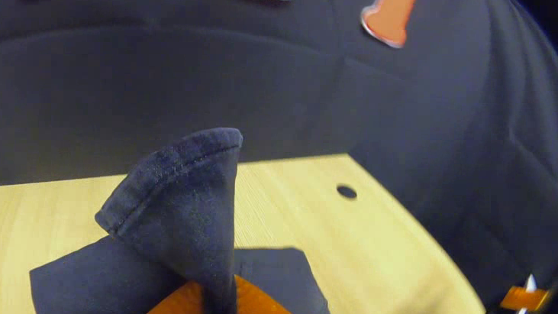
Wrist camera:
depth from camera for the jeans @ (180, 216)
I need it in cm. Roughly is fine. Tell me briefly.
The jeans @ (180, 216) sits about 10 cm away.
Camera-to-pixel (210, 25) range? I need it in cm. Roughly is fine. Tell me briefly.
Close to 27 cm.
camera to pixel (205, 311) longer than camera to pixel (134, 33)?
nope
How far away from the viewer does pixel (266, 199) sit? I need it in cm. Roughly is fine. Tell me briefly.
45 cm from the camera.
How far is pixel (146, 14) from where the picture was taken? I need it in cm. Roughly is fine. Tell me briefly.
Approximately 22 cm.
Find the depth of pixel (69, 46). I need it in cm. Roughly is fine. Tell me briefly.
Looks like 18 cm.
